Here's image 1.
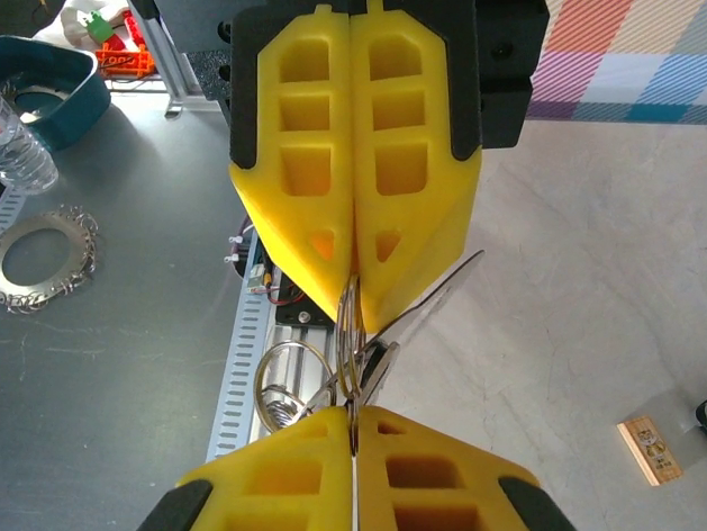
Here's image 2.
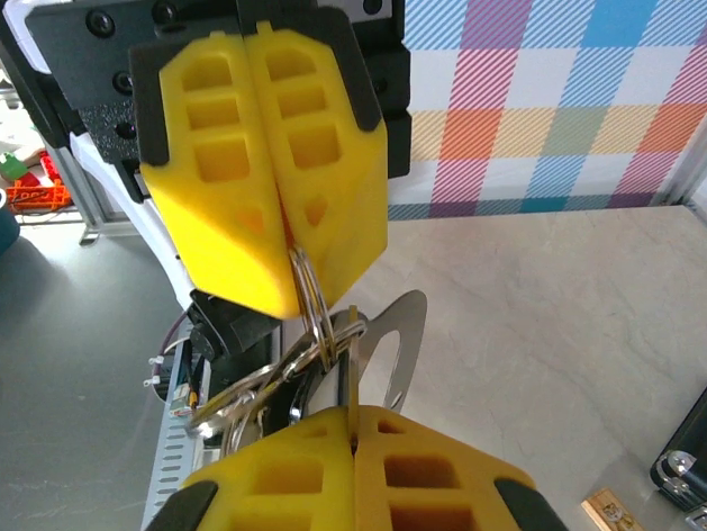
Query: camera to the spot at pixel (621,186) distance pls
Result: 82.1 cm
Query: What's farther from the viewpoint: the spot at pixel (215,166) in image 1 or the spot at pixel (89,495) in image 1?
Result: the spot at pixel (215,166) in image 1
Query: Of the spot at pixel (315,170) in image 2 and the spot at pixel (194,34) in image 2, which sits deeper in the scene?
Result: the spot at pixel (194,34) in image 2
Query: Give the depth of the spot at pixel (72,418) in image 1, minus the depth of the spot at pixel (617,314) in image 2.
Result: -13.9 cm
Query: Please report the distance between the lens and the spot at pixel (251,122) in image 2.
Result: 8.9 cm
